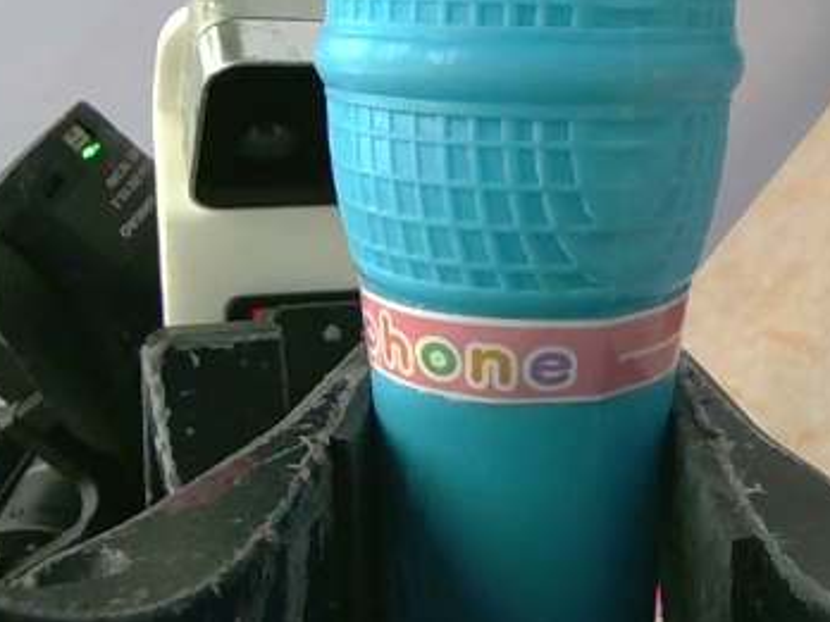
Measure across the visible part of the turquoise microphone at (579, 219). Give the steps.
Physical size ≈ 3.7 cm
Edges: (342, 219), (709, 219)
Size in the image = 709 − 342 = 367 px
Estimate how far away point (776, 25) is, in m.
0.920
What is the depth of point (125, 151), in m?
0.249
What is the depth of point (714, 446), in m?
0.102
